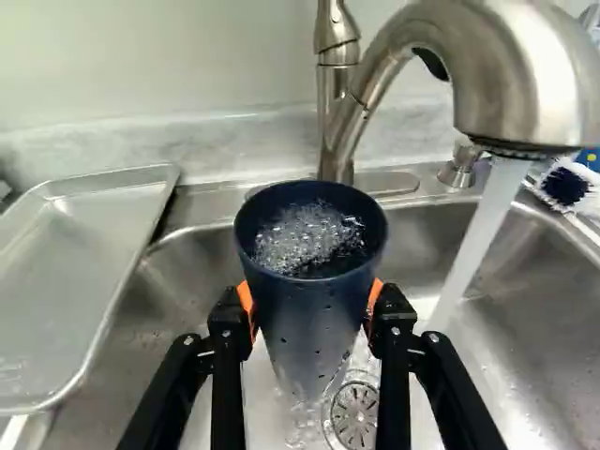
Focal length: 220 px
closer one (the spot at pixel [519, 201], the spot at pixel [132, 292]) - the spot at pixel [132, 292]
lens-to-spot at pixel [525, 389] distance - 31.4 cm
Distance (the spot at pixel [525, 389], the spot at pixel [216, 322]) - 45.0 cm
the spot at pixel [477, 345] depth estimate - 37.0 cm
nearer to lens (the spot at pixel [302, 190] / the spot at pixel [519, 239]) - the spot at pixel [302, 190]
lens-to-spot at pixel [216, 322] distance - 11.9 cm
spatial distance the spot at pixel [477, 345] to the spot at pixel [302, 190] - 42.5 cm
